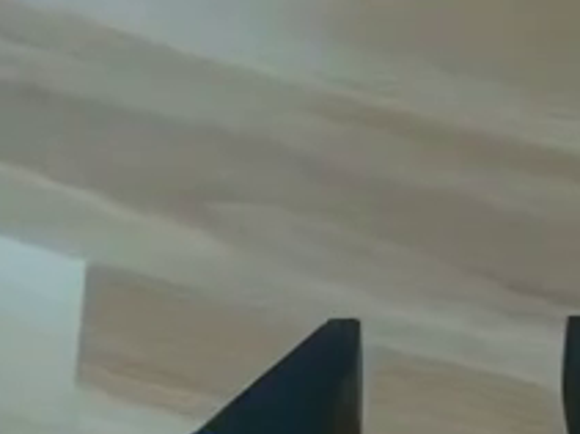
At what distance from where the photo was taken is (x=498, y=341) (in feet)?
0.608

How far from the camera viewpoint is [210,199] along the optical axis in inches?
7.56

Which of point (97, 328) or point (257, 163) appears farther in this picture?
point (97, 328)

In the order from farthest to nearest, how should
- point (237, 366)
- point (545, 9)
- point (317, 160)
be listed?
1. point (237, 366)
2. point (317, 160)
3. point (545, 9)

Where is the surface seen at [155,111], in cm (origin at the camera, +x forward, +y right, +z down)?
(18.9, -2.7, -2.2)

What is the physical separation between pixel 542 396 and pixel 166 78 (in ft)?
0.339

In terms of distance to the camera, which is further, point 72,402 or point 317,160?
point 72,402

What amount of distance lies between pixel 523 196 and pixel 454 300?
0.027 m

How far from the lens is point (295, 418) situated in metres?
0.078

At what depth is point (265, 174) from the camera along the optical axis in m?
0.187

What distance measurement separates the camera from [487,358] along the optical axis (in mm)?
187

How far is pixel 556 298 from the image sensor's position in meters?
0.179

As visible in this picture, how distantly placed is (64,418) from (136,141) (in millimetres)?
73

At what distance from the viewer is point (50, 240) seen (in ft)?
0.673

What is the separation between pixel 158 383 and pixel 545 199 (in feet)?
0.321

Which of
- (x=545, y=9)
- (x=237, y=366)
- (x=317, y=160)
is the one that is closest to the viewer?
(x=545, y=9)

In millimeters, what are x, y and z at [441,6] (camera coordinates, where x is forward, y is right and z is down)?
(167, 29, -40)

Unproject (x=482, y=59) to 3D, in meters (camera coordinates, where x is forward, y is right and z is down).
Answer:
(0.168, 0.037, -0.030)

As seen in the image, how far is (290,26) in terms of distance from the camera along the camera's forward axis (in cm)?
17.6

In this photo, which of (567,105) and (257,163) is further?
(257,163)

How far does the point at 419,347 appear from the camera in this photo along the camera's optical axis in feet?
0.625

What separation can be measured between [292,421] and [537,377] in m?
0.121

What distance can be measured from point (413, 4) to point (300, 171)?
0.041 m
